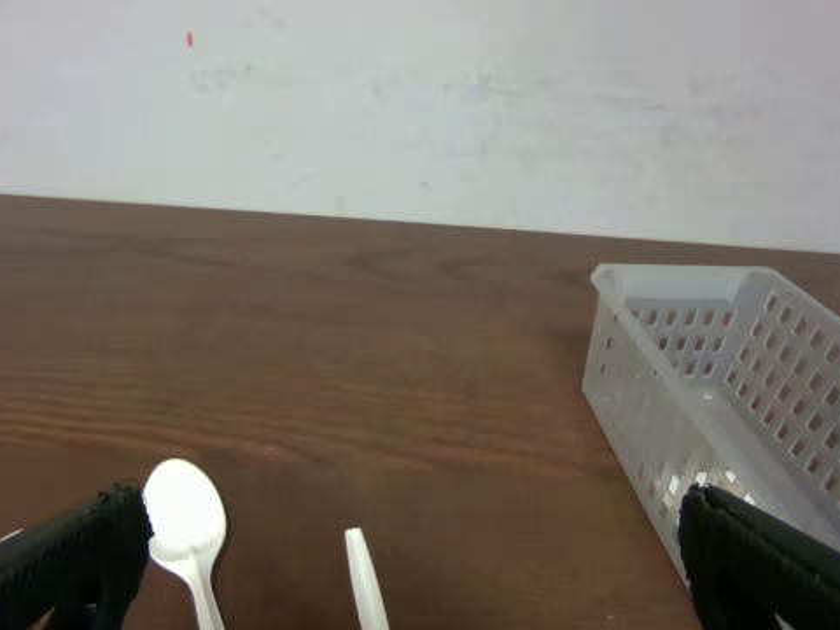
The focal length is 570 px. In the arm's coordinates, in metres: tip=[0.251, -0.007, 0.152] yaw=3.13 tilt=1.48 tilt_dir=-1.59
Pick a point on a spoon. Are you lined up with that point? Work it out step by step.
Spoon: at (181, 492)
Where the gripper would land if lowered straight down: below the picture
Error right in the picture ~ -0.103 m
Error up in the picture ~ 0.136 m
Picture right, in the arm's axes = (cos(yaw), sin(yaw)) = (cos(3.13), sin(3.13)) = (-1.000, 0.012)
Picture up, in the arm's axes = (-sin(yaw), cos(yaw)) = (-0.012, -1.000)
Move = error right * picture right + error up * picture up = -0.103 * (-1.000, 0.012) + 0.136 * (-0.012, -1.000) = (0.101, -0.137) m
Target = tip + move = (0.251, -0.007) + (0.101, -0.137) = (0.352, -0.144) m
Length of the move = sqrt(0.101**2 + (-0.137)**2) = 0.170 m
Lined up (within 0.02 m)? 0.170 >= 0.02, so no
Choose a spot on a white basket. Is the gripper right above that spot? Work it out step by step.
White basket: at (751, 401)
Where the gripper would land if lowered straight down: below the picture
Error right in the picture ~ 0.233 m
Error up in the picture ~ 0.216 m
Picture right, in the arm's axes = (cos(yaw), sin(yaw)) = (cos(3.13), sin(3.13)) = (-1.000, 0.012)
Picture up, in the arm's axes = (-sin(yaw), cos(yaw)) = (-0.012, -1.000)
Move = error right * picture right + error up * picture up = 0.233 * (-1.000, 0.012) + 0.216 * (-0.012, -1.000) = (-0.236, -0.213) m
Target = tip + move = (0.251, -0.007) + (-0.236, -0.213) = (0.015, -0.220) m
Length of the move = sqrt((-0.236)**2 + (-0.213)**2) = 0.318 m
Lined up (within 0.02 m)? 0.318 >= 0.02, so no
